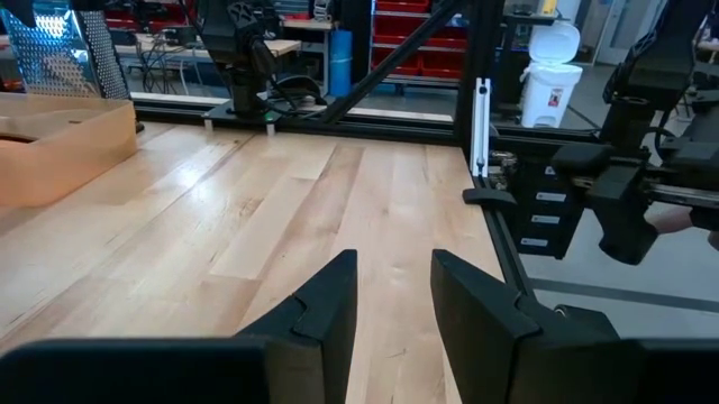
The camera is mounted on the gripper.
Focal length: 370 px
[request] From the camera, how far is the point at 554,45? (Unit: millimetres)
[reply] It's 3380 millimetres away.
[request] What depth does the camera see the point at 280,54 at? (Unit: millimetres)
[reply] Somewhere near 2007 millimetres.
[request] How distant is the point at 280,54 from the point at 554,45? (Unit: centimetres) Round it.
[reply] Roughly 272 centimetres in a straight line.
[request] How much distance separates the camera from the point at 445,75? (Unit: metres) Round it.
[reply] Around 4.27 metres.
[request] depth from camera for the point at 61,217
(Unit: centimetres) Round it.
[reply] I'd estimate 36 centimetres.
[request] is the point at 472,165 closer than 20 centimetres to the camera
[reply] nope
